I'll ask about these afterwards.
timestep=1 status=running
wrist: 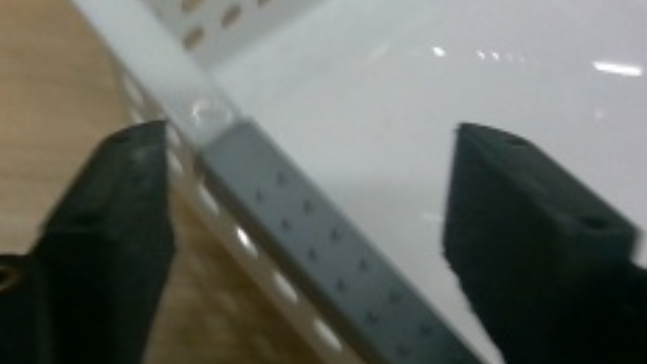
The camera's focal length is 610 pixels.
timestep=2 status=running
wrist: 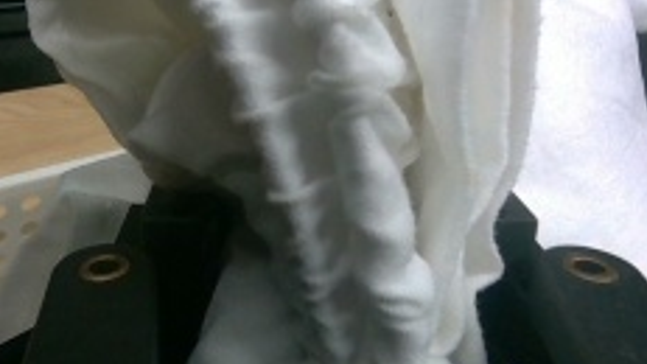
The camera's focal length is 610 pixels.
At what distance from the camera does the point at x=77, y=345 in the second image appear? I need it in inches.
That's 2.3 in.
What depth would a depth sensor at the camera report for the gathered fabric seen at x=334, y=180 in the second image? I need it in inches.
The camera is 2.6 in from the gathered fabric seen at x=334, y=180 in the second image.
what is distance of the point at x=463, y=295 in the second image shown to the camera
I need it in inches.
Maybe 2.9 in.
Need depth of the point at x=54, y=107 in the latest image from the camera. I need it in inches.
The camera is 15.6 in from the point at x=54, y=107 in the latest image.
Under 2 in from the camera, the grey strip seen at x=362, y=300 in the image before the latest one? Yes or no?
No
